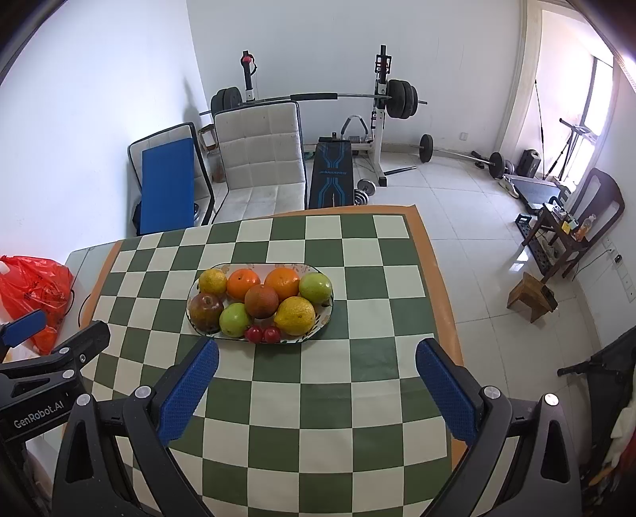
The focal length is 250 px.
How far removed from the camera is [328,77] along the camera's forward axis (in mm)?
1564

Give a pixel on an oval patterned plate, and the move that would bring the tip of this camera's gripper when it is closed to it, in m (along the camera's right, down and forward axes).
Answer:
[327,316], offset (0.018, 0.040, 0.267)

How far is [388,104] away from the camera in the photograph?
4.807 ft

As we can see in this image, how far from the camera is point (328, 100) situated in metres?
1.733

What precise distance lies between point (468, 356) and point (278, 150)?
1.364 m

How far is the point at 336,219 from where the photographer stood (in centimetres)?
56.2

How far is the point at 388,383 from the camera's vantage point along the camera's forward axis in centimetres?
34.8

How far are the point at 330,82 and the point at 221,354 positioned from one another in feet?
6.925

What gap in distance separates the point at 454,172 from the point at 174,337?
8.192ft

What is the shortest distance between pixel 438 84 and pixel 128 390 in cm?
269.8

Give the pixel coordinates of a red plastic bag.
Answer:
(34,294)

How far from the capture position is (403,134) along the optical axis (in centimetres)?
201.4

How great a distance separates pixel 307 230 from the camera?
1.790 ft

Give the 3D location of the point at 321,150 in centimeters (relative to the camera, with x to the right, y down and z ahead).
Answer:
(4.7, -94.7, 177.9)

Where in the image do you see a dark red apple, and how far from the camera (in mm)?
(206, 311), 366 mm

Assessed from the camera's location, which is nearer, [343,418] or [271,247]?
[343,418]

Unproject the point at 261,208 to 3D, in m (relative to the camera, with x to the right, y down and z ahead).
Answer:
(-0.243, -0.277, 1.062)

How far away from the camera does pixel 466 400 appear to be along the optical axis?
6.4 centimetres

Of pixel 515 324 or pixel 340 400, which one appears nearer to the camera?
pixel 340 400

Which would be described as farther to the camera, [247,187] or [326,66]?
[326,66]
